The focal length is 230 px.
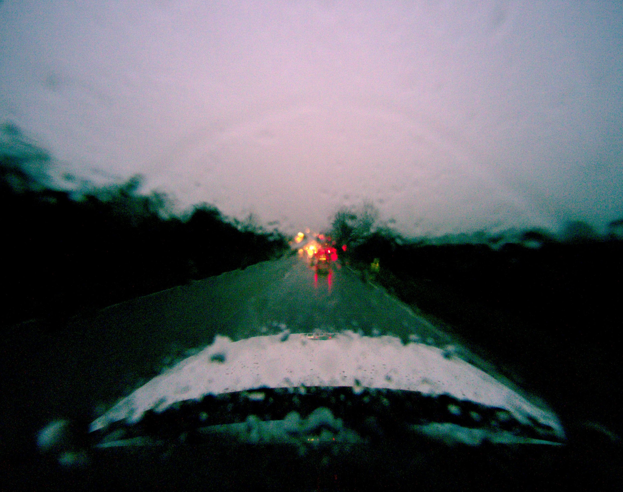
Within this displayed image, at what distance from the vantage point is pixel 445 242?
1367 centimetres

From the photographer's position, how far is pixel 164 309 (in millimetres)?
5953

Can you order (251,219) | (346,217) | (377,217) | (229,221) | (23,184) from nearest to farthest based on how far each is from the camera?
(23,184), (229,221), (377,217), (251,219), (346,217)

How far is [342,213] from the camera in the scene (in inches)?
1888

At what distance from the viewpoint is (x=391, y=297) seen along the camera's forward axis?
686 centimetres

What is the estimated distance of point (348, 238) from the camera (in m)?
46.8

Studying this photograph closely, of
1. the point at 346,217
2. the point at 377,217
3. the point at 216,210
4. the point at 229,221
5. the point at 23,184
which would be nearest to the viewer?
the point at 23,184

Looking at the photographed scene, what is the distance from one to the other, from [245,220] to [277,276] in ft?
87.0

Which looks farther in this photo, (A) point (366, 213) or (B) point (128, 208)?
(A) point (366, 213)

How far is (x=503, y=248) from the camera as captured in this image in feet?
27.3

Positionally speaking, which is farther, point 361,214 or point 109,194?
point 361,214

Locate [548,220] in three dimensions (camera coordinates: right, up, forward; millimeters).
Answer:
(6098, 615, 6114)

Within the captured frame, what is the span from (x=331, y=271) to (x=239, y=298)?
12079 mm

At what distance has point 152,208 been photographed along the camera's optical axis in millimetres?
15454

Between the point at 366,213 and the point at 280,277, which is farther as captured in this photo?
the point at 366,213

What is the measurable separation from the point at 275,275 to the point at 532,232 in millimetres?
10452

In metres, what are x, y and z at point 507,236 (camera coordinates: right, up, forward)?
(6.89, 0.30, 8.38)

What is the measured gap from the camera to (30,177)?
27.0 feet

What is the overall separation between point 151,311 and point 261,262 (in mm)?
17628

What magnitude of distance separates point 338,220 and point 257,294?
4159 cm

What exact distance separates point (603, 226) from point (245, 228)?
34772 millimetres

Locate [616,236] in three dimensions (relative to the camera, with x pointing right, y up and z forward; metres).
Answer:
(6.35, 0.17, 4.93)

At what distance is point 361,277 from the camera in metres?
11.3
